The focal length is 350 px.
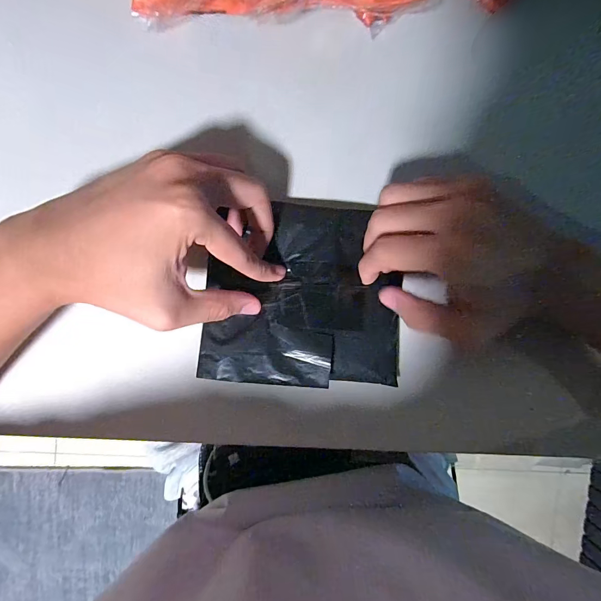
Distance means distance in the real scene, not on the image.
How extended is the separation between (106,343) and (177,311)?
9.2 cm

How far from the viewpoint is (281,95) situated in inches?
10.60

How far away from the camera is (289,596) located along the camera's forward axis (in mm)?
234

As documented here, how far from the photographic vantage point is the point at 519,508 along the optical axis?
112.2 centimetres

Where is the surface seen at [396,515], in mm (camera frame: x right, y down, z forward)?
(84, 187, 303)

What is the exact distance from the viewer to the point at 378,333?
25.5cm

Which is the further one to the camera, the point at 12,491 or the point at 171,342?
the point at 12,491

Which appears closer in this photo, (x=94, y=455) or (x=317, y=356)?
(x=317, y=356)

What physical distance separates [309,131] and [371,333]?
16.4 cm

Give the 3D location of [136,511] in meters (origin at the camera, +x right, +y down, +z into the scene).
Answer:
(-0.473, 0.608, 1.005)

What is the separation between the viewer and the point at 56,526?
1.00 m

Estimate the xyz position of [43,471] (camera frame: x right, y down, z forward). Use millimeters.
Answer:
(-726, 482, 984)

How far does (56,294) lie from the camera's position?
19.1 cm

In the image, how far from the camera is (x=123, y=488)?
39.74 inches

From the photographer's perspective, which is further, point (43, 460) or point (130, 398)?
point (43, 460)

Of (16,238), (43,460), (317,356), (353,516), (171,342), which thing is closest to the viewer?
(16,238)

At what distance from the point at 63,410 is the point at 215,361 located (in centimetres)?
12.0

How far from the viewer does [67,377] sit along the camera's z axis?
0.833 ft

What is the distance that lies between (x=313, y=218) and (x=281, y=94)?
103mm

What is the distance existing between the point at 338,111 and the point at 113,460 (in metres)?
1.11

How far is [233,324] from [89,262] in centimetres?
9.7

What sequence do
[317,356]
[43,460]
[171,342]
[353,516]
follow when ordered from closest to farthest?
[317,356]
[171,342]
[353,516]
[43,460]

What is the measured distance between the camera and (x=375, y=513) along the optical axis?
12.15 inches
